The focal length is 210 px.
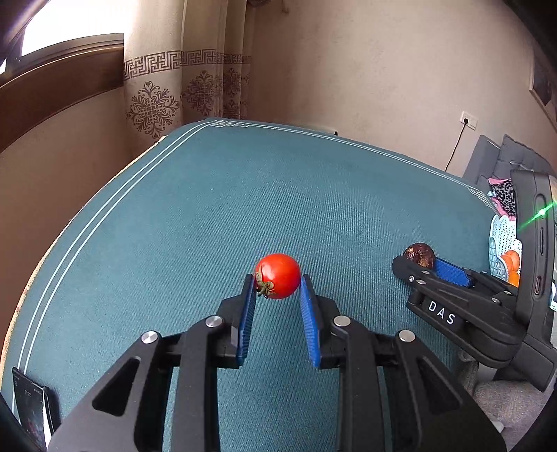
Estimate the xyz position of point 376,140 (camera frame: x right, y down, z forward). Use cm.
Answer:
(67.2, -58.7, 123.9)

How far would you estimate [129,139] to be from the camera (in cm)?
43.0

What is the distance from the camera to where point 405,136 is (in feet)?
3.812

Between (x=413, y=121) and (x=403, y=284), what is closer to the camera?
(x=403, y=284)

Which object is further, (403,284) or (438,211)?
(438,211)

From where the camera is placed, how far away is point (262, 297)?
15.7 centimetres

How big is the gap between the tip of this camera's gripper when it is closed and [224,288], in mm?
50

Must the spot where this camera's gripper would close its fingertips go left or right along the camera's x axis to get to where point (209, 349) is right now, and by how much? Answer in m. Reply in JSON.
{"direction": "left", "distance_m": 0.023}

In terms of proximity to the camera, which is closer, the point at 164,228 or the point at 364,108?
the point at 164,228

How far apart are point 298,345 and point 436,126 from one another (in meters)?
1.627

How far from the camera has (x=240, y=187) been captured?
247 millimetres

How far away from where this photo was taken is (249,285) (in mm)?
108

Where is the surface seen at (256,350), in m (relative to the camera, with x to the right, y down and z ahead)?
(-0.013, 0.083, 0.128)

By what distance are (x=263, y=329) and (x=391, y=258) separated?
0.146m

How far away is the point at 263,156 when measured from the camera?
0.308m

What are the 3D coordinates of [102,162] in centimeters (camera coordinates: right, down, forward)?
(-42.6, -16.1, 37.9)

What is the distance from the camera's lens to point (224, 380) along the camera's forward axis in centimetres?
11.0

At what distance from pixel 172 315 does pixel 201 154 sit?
0.238 m

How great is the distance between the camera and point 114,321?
0.395 feet

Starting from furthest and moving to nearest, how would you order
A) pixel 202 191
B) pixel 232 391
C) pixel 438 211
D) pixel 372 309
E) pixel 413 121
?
pixel 413 121, pixel 438 211, pixel 202 191, pixel 372 309, pixel 232 391

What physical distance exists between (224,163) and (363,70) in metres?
1.231

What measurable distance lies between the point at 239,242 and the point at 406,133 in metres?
1.476

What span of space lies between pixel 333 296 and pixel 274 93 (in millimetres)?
1329

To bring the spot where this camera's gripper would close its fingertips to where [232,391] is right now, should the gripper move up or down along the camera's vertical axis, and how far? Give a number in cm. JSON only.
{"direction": "down", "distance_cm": 7.0}

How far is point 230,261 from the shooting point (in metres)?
0.176

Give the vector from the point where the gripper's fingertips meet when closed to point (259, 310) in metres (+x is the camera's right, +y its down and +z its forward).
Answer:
(-0.011, 0.025, 0.018)

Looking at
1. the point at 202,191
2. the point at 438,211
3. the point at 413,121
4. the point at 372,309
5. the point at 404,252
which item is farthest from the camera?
the point at 413,121
